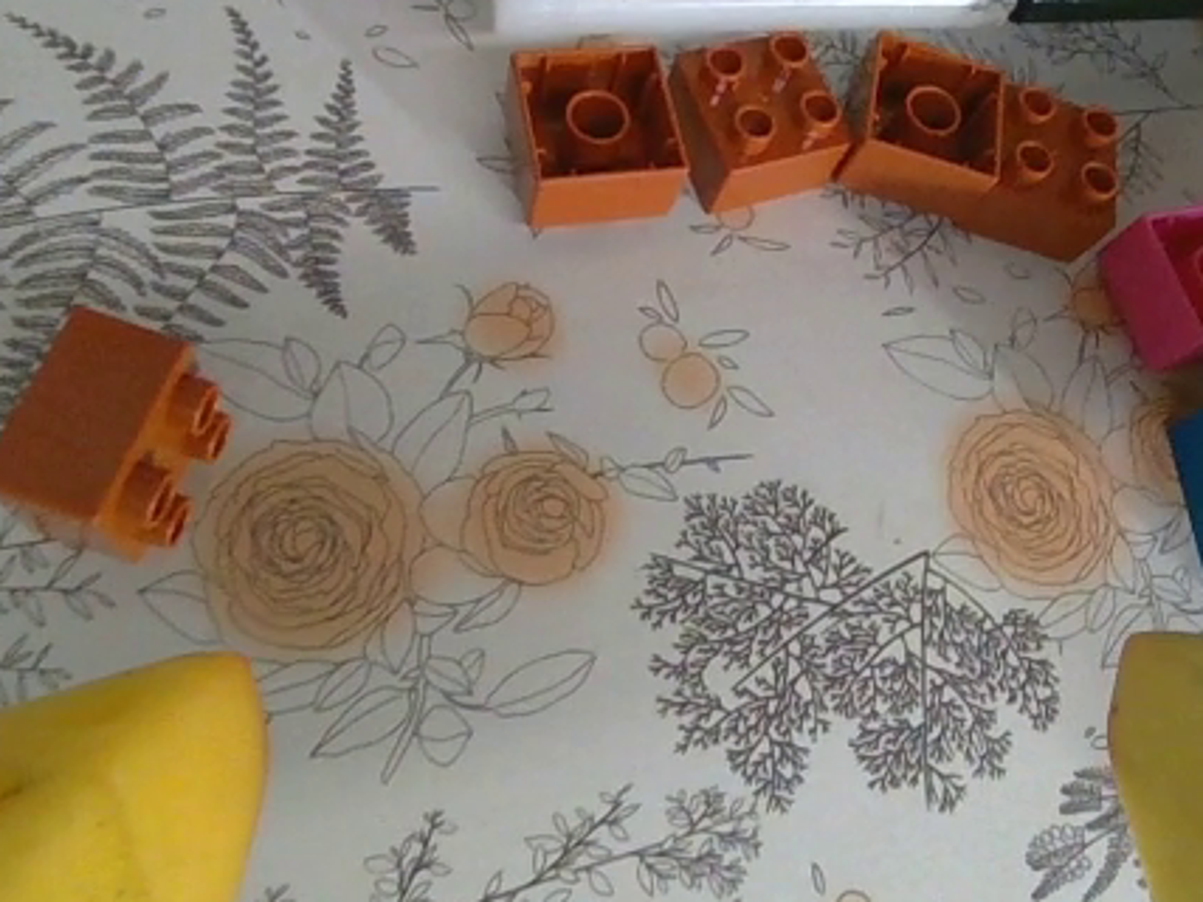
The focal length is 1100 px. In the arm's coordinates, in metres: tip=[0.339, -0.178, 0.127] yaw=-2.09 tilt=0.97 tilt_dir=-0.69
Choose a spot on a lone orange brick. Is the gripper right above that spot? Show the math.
Lone orange brick: pixel (100, 429)
Spot straight below the gripper: (531, 794)
Offset right in the picture ≈ -0.073 m
Offset up in the picture ≈ 0.048 m
Picture right, in the arm's axes = (cos(yaw), sin(yaw)) = (cos(-2.09), sin(-2.09)) = (-0.496, -0.868)
Picture up, in the arm's axes = (-sin(yaw), cos(yaw)) = (0.868, -0.496)
Move = offset right × picture right + offset up × picture up = -0.073 × (-0.496, -0.868) + 0.048 × (0.868, -0.496) = (0.078, 0.040) m
Target = tip + move = (0.339, -0.178) + (0.078, 0.040) = (0.417, -0.138) m
Distance to move = √(0.078² + 0.040²) = 0.088 m
Lined up (within 0.02 m)? 0.088 ≥ 0.02, so no
